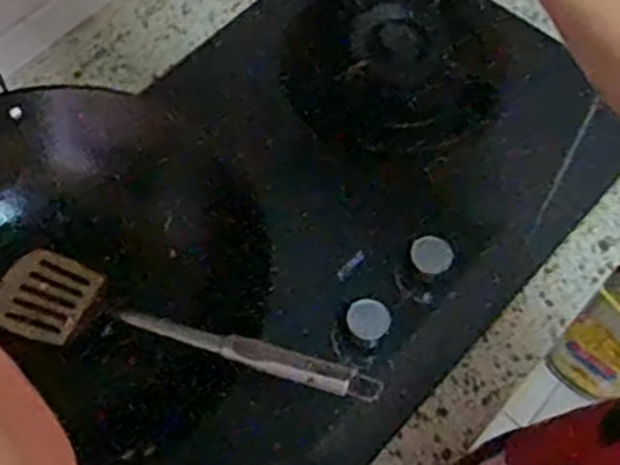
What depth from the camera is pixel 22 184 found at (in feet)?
2.335

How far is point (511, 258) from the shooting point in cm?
81.5

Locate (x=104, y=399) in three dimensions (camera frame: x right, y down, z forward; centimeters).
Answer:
(-17.4, 14.1, 68.6)

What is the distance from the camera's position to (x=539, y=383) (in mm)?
1536

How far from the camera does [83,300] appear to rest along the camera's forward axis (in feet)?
2.274

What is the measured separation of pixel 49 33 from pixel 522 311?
549 mm

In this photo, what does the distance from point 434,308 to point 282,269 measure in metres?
0.150

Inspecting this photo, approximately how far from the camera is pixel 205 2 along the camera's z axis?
95.9 centimetres

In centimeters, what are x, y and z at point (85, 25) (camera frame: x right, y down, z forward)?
(-24.4, -22.6, 88.4)

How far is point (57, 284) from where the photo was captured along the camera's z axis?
2.314 feet

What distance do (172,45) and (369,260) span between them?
0.353m

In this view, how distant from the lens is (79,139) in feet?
2.365

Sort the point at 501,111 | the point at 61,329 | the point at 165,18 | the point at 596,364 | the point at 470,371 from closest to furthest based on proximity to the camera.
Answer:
the point at 61,329 < the point at 470,371 < the point at 501,111 < the point at 165,18 < the point at 596,364

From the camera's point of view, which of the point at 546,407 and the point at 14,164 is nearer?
the point at 14,164

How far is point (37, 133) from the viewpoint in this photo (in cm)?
71.0

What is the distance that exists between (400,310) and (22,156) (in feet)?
1.210

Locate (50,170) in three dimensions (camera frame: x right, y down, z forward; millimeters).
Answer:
(-229, -54, 716)

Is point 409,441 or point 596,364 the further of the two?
point 596,364

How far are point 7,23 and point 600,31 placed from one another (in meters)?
0.634

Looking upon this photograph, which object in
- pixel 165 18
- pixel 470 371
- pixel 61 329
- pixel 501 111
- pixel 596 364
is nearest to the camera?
pixel 61 329

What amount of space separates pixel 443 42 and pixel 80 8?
0.383 metres

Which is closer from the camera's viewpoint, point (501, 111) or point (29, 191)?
point (29, 191)

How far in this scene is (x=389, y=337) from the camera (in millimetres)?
752
